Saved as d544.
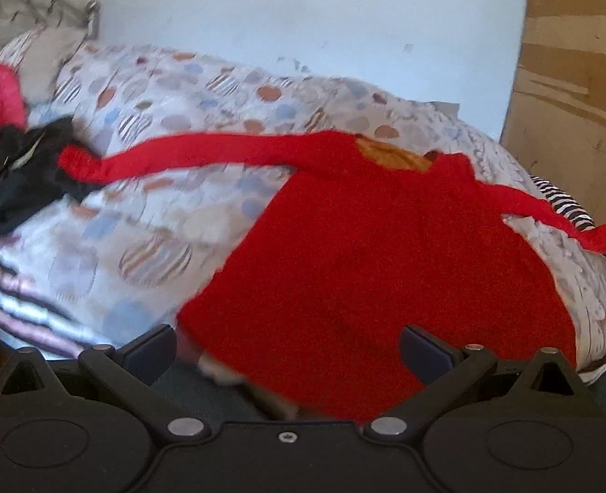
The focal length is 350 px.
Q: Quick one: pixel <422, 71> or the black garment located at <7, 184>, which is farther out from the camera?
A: Between the black garment located at <7, 184> and pixel <422, 71>, the greater distance from the camera belongs to pixel <422, 71>.
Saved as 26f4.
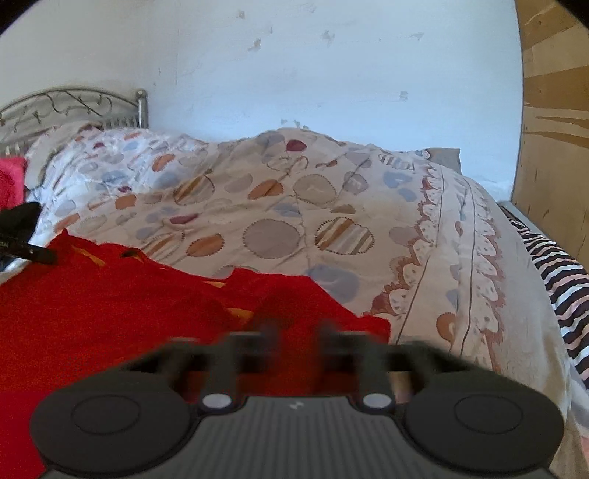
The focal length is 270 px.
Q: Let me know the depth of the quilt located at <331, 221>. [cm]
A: The depth of the quilt located at <331, 221> is 37.7 centimeters.
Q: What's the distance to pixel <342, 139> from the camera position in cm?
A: Pixel <342, 139> sits 124.6 centimeters from the camera.
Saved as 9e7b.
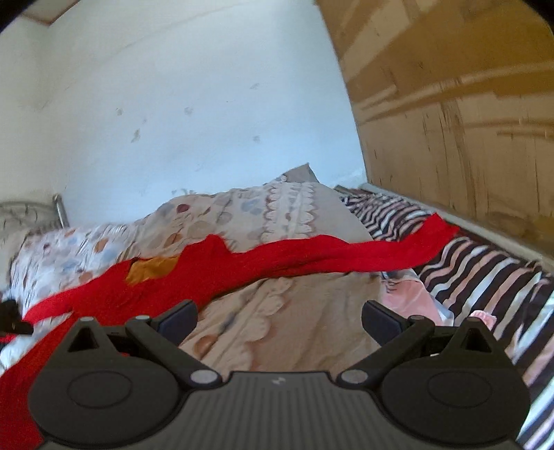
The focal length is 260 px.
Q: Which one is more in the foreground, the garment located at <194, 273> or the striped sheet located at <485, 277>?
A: Looking at the garment located at <194, 273> and the striped sheet located at <485, 277>, what sits nearer the lens is the striped sheet.
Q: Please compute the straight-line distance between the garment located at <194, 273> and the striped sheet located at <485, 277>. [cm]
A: The Euclidean distance from the garment located at <194, 273> to the striped sheet located at <485, 277> measures 44.1 centimeters.
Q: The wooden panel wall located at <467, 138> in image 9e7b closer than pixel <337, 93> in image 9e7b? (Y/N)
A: Y
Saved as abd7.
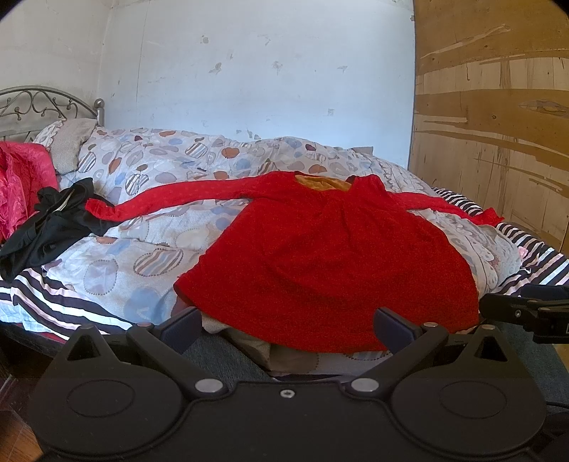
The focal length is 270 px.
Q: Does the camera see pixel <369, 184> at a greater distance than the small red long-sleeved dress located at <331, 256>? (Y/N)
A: Y
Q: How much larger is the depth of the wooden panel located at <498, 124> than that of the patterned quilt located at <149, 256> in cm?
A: From the viewpoint, the wooden panel located at <498, 124> is farther than the patterned quilt located at <149, 256> by approximately 43.0 centimeters.
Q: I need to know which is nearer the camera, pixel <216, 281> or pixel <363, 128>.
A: Of pixel <216, 281> and pixel <363, 128>, the camera is closer to pixel <216, 281>.
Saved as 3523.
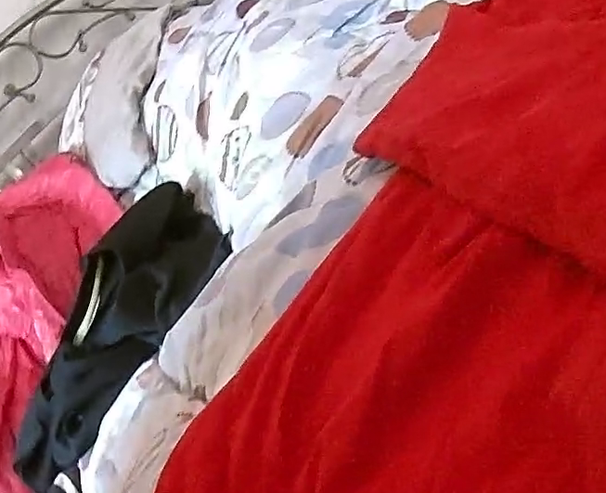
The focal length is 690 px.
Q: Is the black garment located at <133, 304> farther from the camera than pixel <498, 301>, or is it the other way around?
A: Ranking the black garment located at <133, 304> and pixel <498, 301> by depth, the farther comes out as the black garment located at <133, 304>.
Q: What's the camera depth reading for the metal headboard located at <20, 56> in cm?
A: In camera coordinates, the metal headboard located at <20, 56> has a depth of 161.9 centimeters.
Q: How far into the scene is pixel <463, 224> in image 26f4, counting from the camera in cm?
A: From where the picture was taken, pixel <463, 224> in image 26f4 is about 35.0 centimeters away.
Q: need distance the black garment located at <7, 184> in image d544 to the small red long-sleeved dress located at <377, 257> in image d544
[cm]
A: distance from the black garment located at <7, 184> in image d544 to the small red long-sleeved dress located at <377, 257> in image d544 is roughly 51.3 centimeters
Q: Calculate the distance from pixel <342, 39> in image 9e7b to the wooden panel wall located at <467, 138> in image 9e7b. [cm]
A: In the real scene, pixel <342, 39> in image 9e7b and the wooden panel wall located at <467, 138> in image 9e7b are separated by 102.4 centimeters, point to point.
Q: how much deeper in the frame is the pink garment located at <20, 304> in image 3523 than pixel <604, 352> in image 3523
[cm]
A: The camera's distance to the pink garment located at <20, 304> in image 3523 is greater than its distance to pixel <604, 352> in image 3523 by 81.0 centimeters.
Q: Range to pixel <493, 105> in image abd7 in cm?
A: Along the camera's viewing axis, pixel <493, 105> in image abd7 is 81.5 centimeters out.
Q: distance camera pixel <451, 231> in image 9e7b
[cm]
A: Along the camera's viewing axis, pixel <451, 231> in image 9e7b is 35.9 centimeters out.
